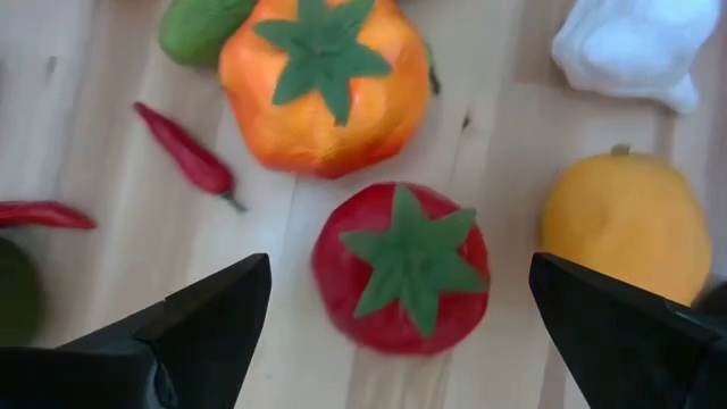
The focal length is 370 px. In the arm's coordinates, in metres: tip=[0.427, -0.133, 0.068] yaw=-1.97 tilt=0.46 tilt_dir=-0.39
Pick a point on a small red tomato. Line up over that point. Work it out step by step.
Small red tomato: at (400, 269)
Going straight down, the gripper lands at: (399, 271)
Offset right in the picture ≈ 0.001 m
Offset up in the picture ≈ 0.001 m
Picture right, in the arm's axes = (cos(yaw), sin(yaw)) = (cos(-1.97), sin(-1.97)) = (-0.389, -0.921)
Picture up, in the arm's axes = (-sin(yaw), cos(yaw)) = (0.921, -0.389)
Move = offset right × picture right + offset up × picture up = 0.001 × (-0.389, -0.921) + 0.001 × (0.921, -0.389) = (0.001, -0.001) m
Target = tip + move = (0.427, -0.133) + (0.001, -0.001) = (0.428, -0.134) m
Length of the move = √(0.001² + (-0.001)²) = 0.001 m
Lined up before the move (within 0.02 m)? 0.001 < 0.02, so yes
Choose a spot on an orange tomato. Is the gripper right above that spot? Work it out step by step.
Orange tomato: at (324, 83)
Going straight down, the gripper lands at: (399, 271)
Offset right in the picture ≈ -0.024 m
Offset up in the picture ≈ 0.063 m
Picture right, in the arm's axes = (cos(yaw), sin(yaw)) = (cos(-1.97), sin(-1.97)) = (-0.389, -0.921)
Picture up, in the arm's axes = (-sin(yaw), cos(yaw)) = (0.921, -0.389)
Move = offset right × picture right + offset up × picture up = -0.024 × (-0.389, -0.921) + 0.063 × (0.921, -0.389) = (0.067, -0.002) m
Target = tip + move = (0.427, -0.133) + (0.067, -0.002) = (0.494, -0.135) m
Length of the move = √(0.067² + (-0.002)²) = 0.067 m
Lined up (within 0.02 m)? 0.067 ≥ 0.02, so no
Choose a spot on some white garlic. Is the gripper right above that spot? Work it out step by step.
White garlic: at (634, 46)
Going straight down, the gripper lands at: (399, 271)
Offset right in the picture ≈ 0.089 m
Offset up in the picture ≈ 0.081 m
Picture right, in the arm's axes = (cos(yaw), sin(yaw)) = (cos(-1.97), sin(-1.97)) = (-0.389, -0.921)
Picture up, in the arm's axes = (-sin(yaw), cos(yaw)) = (0.921, -0.389)
Move = offset right × picture right + offset up × picture up = 0.089 × (-0.389, -0.921) + 0.081 × (0.921, -0.389) = (0.040, -0.113) m
Target = tip + move = (0.427, -0.133) + (0.040, -0.113) = (0.467, -0.246) m
Length of the move = √(0.040² + (-0.113)²) = 0.120 m
Lined up (within 0.02 m)? 0.120 ≥ 0.02, so no
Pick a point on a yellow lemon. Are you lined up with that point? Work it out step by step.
Yellow lemon: at (627, 225)
Going straight down, the gripper lands at: (399, 271)
Offset right in the picture ≈ 0.081 m
Offset up in the picture ≈ 0.015 m
Picture right, in the arm's axes = (cos(yaw), sin(yaw)) = (cos(-1.97), sin(-1.97)) = (-0.389, -0.921)
Picture up, in the arm's axes = (-sin(yaw), cos(yaw)) = (0.921, -0.389)
Move = offset right × picture right + offset up × picture up = 0.081 × (-0.389, -0.921) + 0.015 × (0.921, -0.389) = (-0.018, -0.080) m
Target = tip + move = (0.427, -0.133) + (-0.018, -0.080) = (0.409, -0.213) m
Length of the move = √((-0.018)² + (-0.080)²) = 0.082 m
Lined up (within 0.02 m)? 0.082 ≥ 0.02, so no
